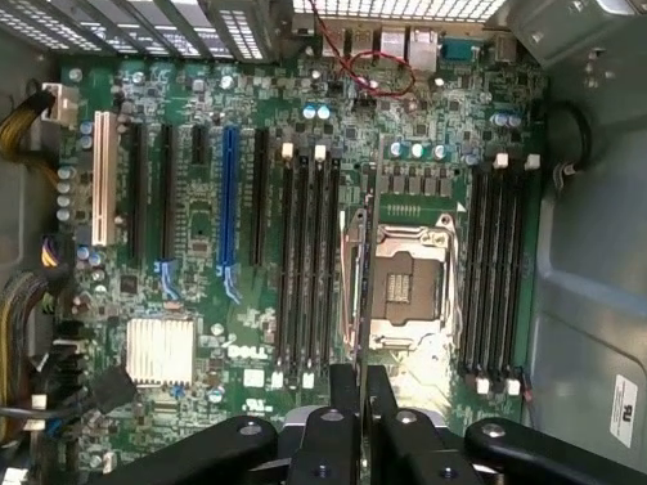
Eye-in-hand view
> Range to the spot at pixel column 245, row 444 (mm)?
about 99 millimeters
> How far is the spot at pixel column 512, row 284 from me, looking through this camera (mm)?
about 341 millimeters
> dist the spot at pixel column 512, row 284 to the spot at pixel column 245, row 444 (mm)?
about 282 millimeters
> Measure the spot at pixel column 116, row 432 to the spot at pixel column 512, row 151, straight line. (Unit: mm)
about 333 millimeters
